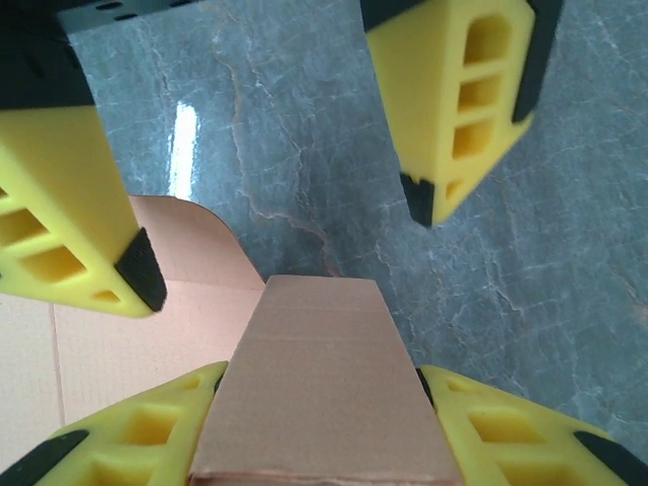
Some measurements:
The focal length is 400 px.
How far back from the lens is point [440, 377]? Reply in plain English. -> The depth is 8.5 centimeters.
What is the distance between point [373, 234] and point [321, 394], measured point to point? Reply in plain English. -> Roughly 16.9 centimeters in a straight line.
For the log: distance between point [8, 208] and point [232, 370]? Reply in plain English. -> That's roughly 5.4 centimeters.
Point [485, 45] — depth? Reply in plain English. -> 8.9 centimeters from the camera.
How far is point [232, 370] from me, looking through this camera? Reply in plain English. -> Point [232, 370] sits about 8.1 centimeters away.
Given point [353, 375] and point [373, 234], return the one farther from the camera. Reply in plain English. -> It's point [373, 234].
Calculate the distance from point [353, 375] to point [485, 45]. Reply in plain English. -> I get 7.8 centimeters.
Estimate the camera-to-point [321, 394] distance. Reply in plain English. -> The depth is 7.3 centimeters.
